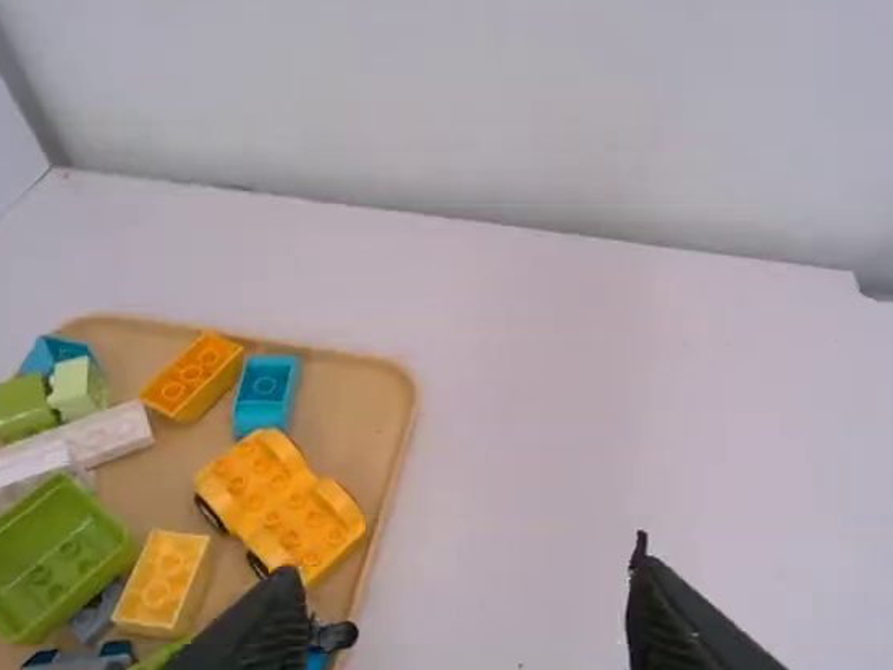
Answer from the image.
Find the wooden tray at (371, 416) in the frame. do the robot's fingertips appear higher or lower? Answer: lower
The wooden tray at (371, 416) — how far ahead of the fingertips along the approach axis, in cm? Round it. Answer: about 28cm
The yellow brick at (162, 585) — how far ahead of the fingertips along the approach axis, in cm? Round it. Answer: about 17cm
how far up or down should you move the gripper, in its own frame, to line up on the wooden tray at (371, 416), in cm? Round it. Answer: 14cm down
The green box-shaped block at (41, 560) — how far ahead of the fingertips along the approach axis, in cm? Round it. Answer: about 18cm
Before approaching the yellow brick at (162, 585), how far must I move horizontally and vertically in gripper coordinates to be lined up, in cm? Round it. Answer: 15cm left, 17cm down
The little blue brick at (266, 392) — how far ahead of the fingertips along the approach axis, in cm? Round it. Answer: about 28cm
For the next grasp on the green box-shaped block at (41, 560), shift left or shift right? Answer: left
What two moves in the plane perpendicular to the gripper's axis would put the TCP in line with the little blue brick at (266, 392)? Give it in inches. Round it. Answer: 5in left, 5in down
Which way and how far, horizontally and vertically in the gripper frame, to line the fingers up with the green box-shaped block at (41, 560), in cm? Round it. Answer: 22cm left, 16cm down
